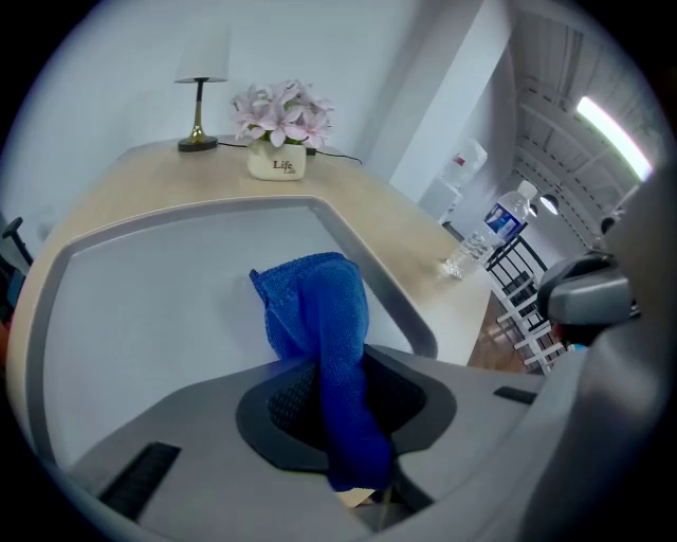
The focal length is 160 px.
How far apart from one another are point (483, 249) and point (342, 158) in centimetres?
67.1

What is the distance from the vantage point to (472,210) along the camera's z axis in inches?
117.63

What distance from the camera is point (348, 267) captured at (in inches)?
4.43

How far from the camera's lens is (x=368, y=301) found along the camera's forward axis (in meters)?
0.158

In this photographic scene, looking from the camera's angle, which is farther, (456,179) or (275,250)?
(456,179)

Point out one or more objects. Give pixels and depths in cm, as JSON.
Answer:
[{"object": "blue cloth", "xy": [316, 308], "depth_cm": 9.9}]

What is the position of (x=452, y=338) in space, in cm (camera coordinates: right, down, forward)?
(15.5, 9.6, 18.3)

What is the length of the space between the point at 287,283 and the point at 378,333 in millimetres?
93

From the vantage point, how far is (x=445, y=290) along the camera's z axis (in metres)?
0.248

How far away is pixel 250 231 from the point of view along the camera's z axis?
16.5cm

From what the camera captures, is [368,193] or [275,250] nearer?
[275,250]

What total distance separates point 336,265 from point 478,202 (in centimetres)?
449.5

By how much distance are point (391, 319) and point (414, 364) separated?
90mm

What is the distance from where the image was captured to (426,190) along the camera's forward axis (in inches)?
51.55

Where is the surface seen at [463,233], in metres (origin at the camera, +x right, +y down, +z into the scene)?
(3.028, -0.861, 3.276)

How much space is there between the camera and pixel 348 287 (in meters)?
0.103

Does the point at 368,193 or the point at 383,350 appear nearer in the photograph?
the point at 383,350

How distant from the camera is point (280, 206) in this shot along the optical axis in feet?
0.684
